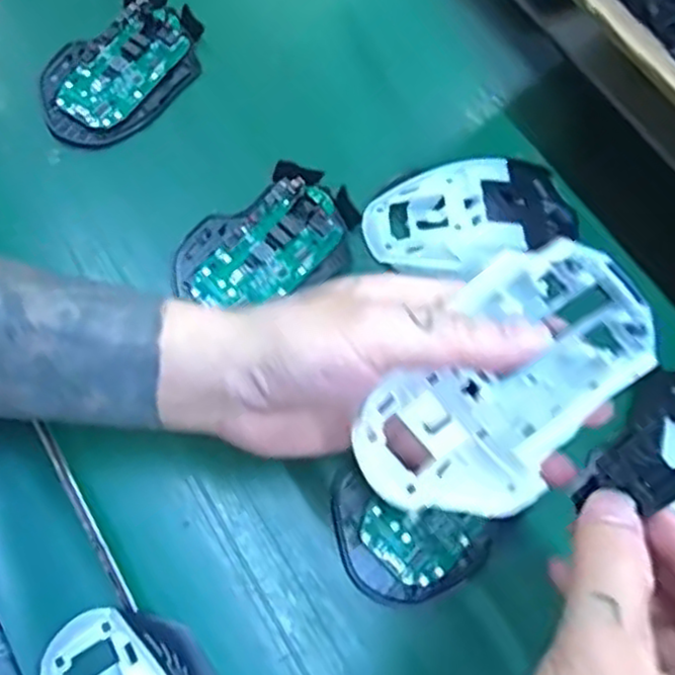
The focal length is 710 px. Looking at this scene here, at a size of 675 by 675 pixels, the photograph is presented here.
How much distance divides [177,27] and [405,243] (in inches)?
7.74

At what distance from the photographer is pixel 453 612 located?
357mm

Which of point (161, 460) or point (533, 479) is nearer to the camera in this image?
point (533, 479)

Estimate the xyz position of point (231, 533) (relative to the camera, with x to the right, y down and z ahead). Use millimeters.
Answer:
(-53, 92, 347)

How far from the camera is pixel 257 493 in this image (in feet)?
1.17

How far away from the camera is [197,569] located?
33.7 centimetres

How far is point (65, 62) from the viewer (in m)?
0.41

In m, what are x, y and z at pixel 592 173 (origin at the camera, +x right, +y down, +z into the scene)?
(0.192, -0.131, 0.593)

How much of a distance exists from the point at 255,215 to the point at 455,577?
0.20m

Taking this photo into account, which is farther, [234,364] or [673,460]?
[673,460]

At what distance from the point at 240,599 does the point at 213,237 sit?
184 millimetres

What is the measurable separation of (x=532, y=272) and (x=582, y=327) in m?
0.03

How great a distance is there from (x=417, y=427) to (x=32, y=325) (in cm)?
15.6

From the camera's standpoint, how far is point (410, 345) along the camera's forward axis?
254mm

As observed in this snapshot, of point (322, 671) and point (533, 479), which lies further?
point (322, 671)

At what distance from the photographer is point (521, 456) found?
0.28 m

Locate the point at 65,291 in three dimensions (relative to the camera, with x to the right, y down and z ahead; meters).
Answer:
(-0.112, -0.019, 0.277)

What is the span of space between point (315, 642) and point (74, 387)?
16.2 cm

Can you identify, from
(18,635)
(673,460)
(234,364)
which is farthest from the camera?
(673,460)

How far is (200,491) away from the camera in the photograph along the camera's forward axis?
0.35 meters

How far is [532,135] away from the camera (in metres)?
0.57

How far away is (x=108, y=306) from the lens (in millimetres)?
277

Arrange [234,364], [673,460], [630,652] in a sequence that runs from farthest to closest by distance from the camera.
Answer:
[673,460] → [234,364] → [630,652]
